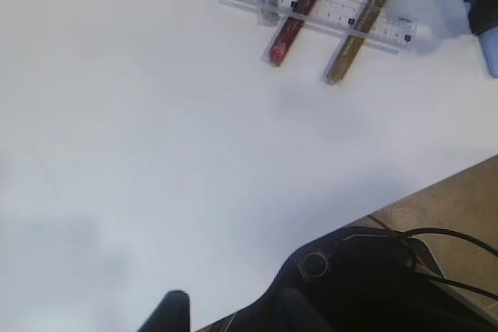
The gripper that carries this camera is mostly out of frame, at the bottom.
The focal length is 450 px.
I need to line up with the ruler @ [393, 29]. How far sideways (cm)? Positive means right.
14
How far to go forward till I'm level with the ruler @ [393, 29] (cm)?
31
